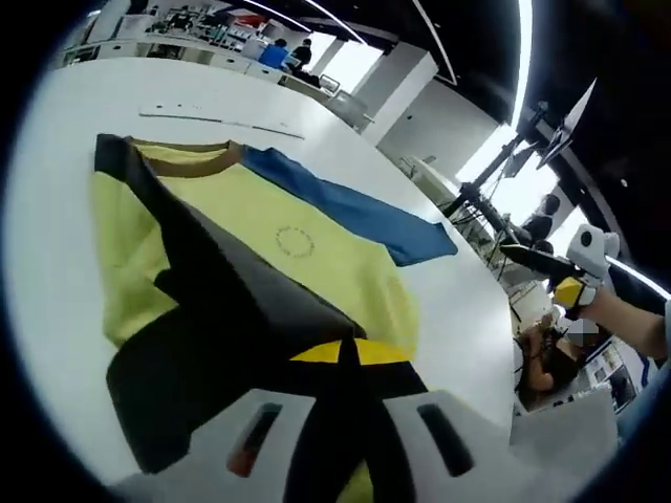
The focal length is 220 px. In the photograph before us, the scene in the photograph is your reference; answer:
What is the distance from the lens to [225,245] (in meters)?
0.114

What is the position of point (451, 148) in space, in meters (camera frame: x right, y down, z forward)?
(2.237, -2.084, 3.970)

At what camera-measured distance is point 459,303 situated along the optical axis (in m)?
0.280

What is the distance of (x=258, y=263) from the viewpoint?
0.403ft

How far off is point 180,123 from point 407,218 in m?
0.376

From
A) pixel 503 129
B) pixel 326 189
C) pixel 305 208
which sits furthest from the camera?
pixel 503 129

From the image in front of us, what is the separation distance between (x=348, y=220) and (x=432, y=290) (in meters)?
0.133

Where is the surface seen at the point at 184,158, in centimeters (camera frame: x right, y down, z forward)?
(-14.1, -7.7, 14.3)

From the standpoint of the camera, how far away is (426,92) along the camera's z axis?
387.7 cm

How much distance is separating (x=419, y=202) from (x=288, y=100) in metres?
0.514

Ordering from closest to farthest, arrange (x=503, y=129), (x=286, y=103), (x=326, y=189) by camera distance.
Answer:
(x=326, y=189), (x=286, y=103), (x=503, y=129)

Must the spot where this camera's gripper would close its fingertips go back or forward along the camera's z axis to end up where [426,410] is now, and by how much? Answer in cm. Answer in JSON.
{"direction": "back", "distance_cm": 7.1}

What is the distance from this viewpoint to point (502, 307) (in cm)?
42.2

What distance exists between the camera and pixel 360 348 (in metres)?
0.101

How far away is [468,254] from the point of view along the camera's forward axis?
1.694ft

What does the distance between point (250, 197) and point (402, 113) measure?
4.745m

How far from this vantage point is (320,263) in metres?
0.164

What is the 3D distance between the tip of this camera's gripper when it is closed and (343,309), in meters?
0.023

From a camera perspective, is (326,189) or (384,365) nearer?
(384,365)

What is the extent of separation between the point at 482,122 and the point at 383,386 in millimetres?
5212

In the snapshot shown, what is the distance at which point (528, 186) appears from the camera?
9.752 ft

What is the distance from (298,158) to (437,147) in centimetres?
477.4

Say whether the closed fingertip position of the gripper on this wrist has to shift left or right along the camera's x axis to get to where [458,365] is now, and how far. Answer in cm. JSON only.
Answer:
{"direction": "right", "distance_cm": 11.9}

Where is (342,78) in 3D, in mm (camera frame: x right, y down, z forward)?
(-81, -4094, 4229)

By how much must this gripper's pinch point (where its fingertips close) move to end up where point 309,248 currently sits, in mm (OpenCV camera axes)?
(-25, -49, 44)

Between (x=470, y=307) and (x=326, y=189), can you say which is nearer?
(x=326, y=189)

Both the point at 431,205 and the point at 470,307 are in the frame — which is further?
the point at 431,205
